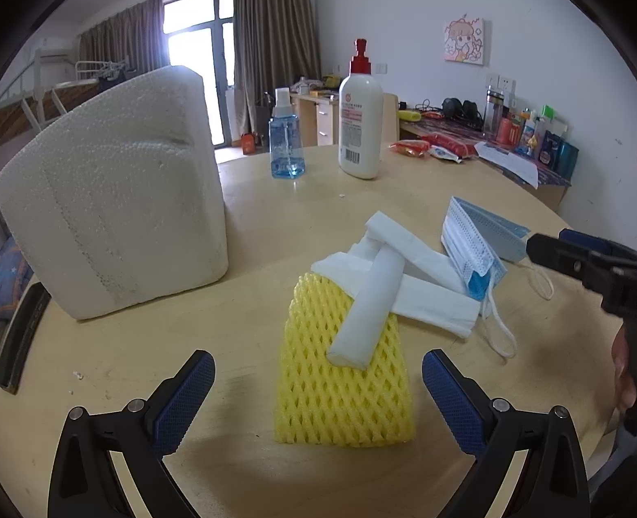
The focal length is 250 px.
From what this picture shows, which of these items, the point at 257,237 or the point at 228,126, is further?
the point at 228,126

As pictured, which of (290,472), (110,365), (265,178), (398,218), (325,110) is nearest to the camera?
(290,472)

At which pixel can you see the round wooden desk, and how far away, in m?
(250, 333), 0.154 m

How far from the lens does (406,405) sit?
0.349 ft

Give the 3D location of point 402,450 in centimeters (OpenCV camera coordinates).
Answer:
(4.4, 9.6, 9.6)

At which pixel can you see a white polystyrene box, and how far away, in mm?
(112,198), 113 mm

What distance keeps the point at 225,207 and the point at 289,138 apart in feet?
0.407

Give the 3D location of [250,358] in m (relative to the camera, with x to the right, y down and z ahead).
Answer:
(-0.042, 0.060, 0.141)

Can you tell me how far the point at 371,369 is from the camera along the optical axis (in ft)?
0.401

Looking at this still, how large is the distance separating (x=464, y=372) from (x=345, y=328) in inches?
3.30

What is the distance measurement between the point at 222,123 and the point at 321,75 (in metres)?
1.528

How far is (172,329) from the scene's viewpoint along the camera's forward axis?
0.154 meters

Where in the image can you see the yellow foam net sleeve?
(342,386)

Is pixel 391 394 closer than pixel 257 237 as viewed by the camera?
Yes

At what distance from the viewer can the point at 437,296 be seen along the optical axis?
15.6 cm

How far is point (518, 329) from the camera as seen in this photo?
144 millimetres

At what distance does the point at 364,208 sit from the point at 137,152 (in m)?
0.226

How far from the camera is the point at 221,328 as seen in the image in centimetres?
15.7

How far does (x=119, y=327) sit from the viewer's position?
0.153 m

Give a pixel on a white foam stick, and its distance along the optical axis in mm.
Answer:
(367, 312), 138 mm

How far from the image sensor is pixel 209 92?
2.699 metres
